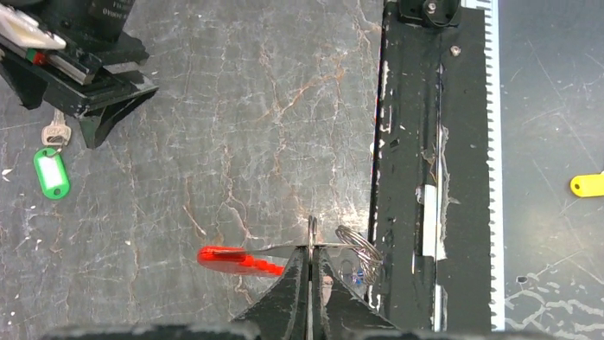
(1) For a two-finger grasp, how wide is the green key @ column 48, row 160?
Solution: 0.023 m
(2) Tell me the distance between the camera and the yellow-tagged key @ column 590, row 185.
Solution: 0.374 m
